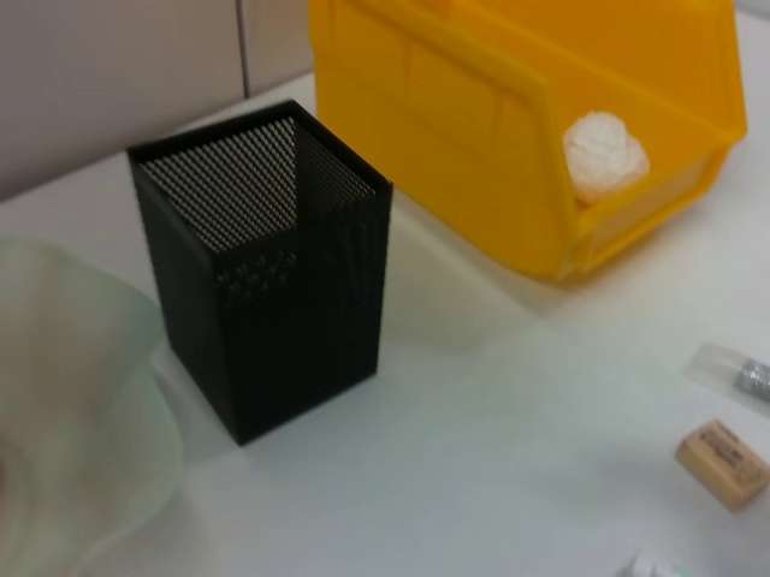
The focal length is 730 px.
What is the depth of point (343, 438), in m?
0.309
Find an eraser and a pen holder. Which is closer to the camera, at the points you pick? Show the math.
Eraser: pixel (721, 463), depth ≈ 29.4 cm
Pen holder: pixel (265, 301), depth ≈ 25.5 cm
Depths: 25.5 < 29.4
Answer: pen holder
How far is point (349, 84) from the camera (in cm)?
41.0
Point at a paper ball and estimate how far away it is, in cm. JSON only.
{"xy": [606, 149], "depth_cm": 39.4}
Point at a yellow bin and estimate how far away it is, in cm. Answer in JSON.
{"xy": [483, 96], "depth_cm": 33.1}
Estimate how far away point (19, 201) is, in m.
0.408
